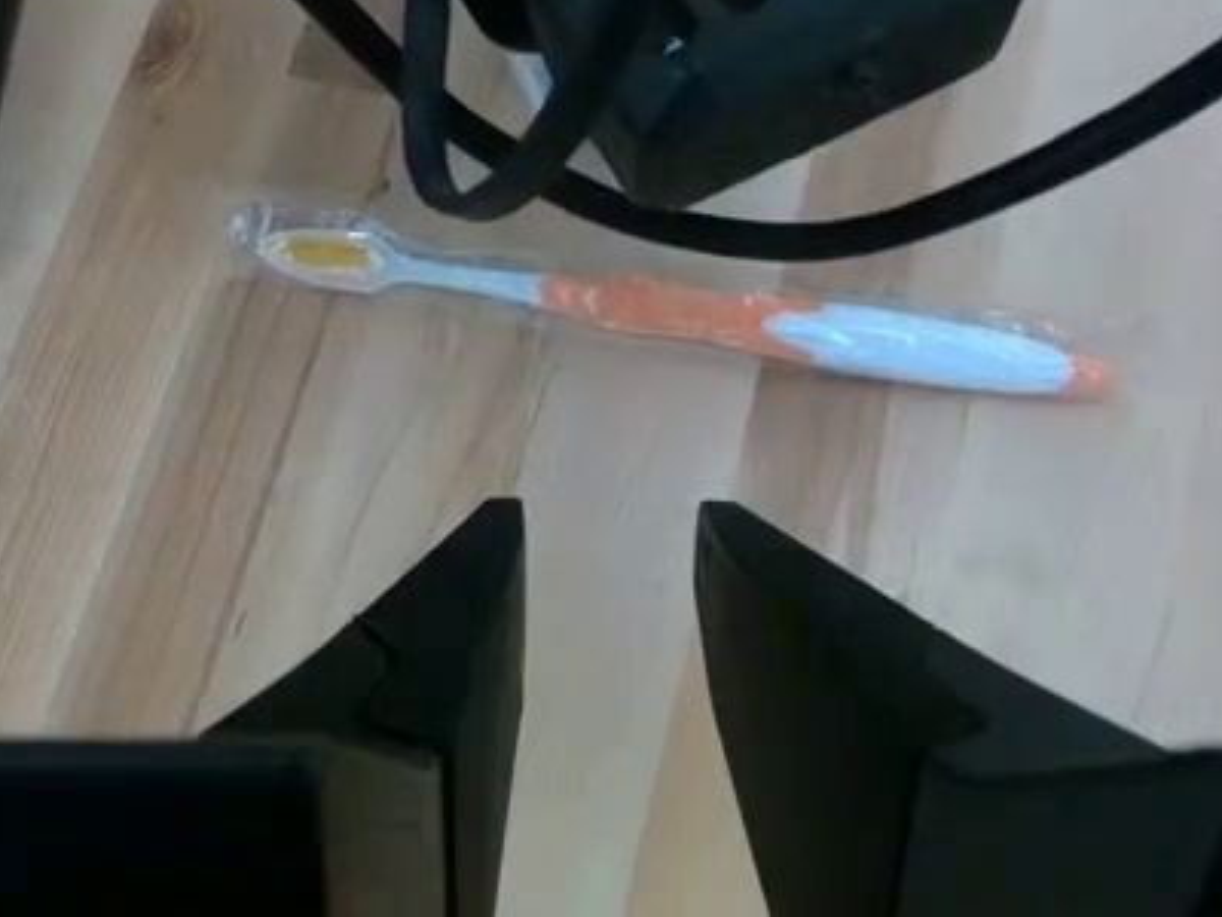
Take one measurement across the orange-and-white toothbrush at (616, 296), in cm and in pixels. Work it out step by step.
Physical size ≈ 19.8 cm
Edges: (237, 233), (1111, 379)
Size in the image = sqrt((1111 - 237)^2 + (379 - 233)^2) = 886 px
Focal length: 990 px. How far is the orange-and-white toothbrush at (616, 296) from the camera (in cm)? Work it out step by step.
Distance from the camera = focal length * physical size / size in the image = 990 * 19.8 / 886 = 22.1 cm
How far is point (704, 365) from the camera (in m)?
0.216
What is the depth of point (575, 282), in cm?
22.3
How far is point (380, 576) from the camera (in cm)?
21.5
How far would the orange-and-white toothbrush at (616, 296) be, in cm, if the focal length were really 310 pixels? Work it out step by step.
Distance from the camera = focal length * physical size / size in the image = 310 * 19.8 / 886 = 6.9 cm
